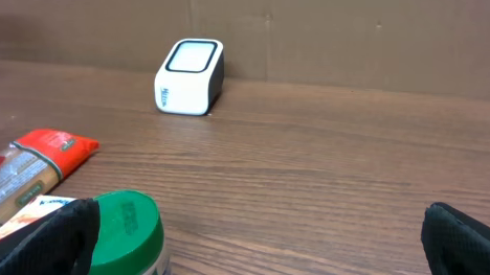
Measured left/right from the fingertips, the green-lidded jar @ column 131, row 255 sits 8.1 centimeters to the left.
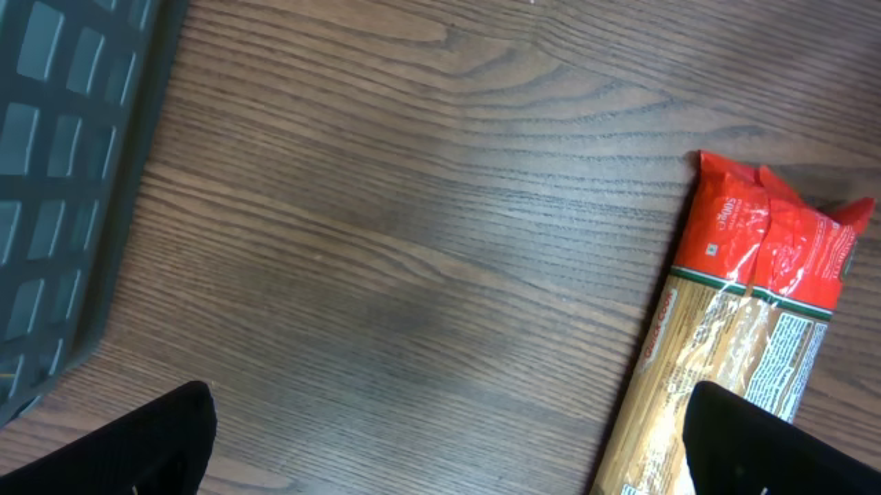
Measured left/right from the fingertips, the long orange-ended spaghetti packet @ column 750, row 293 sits 15.7 centimeters to the right.
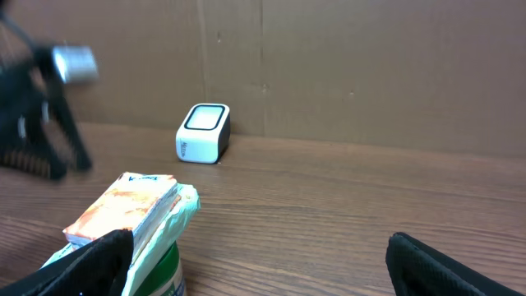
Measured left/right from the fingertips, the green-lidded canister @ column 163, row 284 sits 7.9 centimeters to the left.
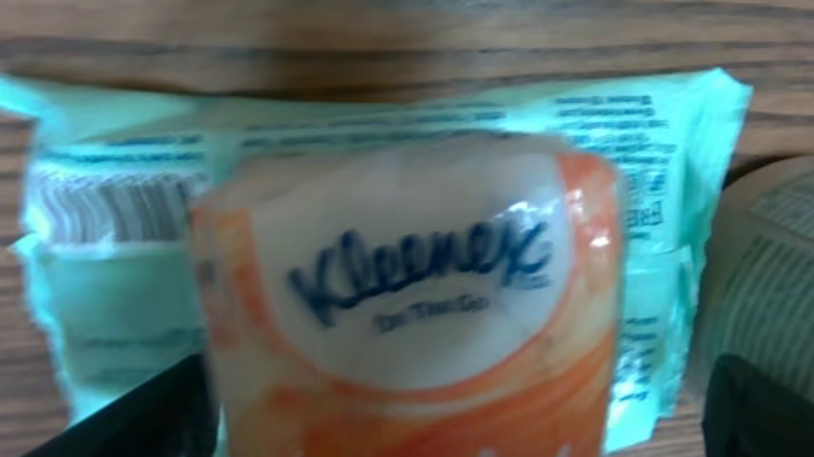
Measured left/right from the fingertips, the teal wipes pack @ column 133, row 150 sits 4.9 centimeters to the left.
